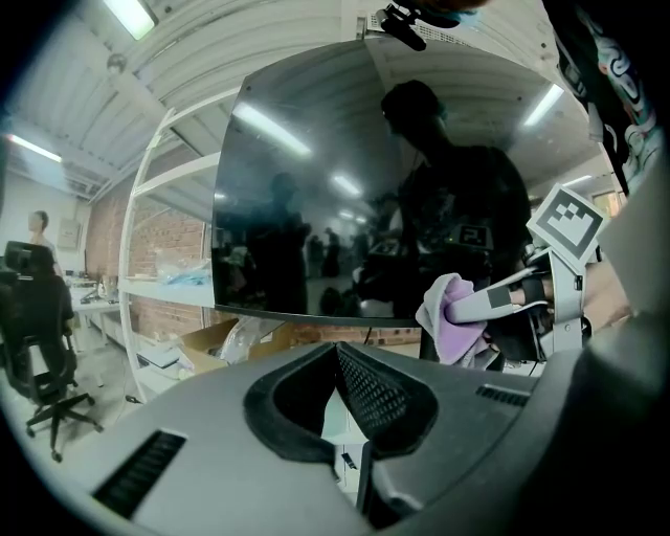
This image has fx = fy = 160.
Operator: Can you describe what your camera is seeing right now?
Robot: A gripper holds a pinkish-purple cloth against a large, dark, glossy screen in a workspace with white shelving, a brick wall and a black office chair.
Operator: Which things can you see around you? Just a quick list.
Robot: A dark screen, a purple cloth, a gripper with a checkered marker, a white shelf, a cardboard box, clear plastic, a black office chair and ceiling lights.
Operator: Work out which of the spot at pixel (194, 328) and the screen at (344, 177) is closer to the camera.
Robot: the screen at (344, 177)
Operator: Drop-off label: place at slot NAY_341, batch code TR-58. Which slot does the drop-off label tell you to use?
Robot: The label says slot NAY_341.
